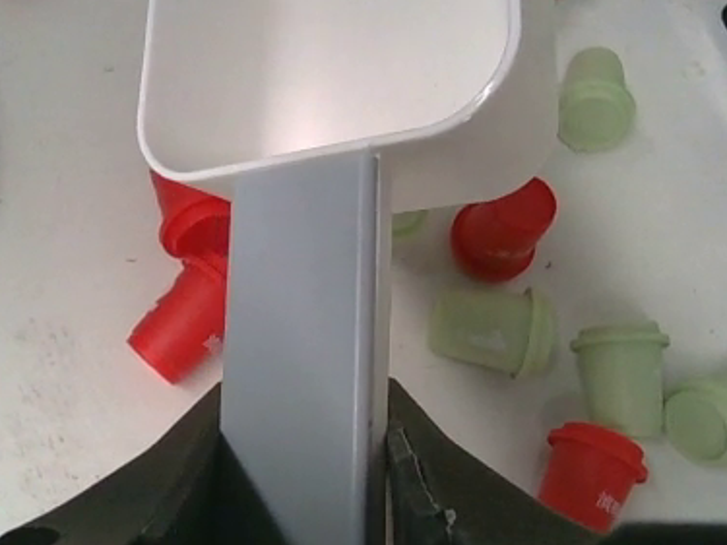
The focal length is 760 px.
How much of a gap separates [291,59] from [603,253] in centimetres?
22.0

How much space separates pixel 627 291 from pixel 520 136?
0.235 meters

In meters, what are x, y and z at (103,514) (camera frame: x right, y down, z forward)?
(-0.028, 0.026, 0.079)

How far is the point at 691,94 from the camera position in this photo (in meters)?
0.402

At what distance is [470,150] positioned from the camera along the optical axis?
0.119 metres

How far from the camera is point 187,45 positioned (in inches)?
5.89

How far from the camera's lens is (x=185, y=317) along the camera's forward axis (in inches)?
10.19

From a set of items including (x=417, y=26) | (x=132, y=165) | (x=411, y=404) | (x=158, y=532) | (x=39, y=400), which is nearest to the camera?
(x=158, y=532)

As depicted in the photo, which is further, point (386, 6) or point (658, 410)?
point (658, 410)

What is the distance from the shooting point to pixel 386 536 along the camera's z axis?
0.103 meters

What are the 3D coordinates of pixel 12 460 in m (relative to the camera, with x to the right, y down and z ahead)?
(-0.121, 0.064, 0.250)

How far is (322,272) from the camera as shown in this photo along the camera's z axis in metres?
0.113

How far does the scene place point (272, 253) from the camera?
0.117m

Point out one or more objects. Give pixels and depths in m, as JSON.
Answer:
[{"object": "grey handle", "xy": [301, 344], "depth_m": 0.112}]

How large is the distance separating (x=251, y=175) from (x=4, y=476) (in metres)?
0.184

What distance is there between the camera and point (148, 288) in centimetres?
28.9

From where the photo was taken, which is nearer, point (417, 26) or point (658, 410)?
point (417, 26)

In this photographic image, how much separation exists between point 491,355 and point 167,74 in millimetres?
181
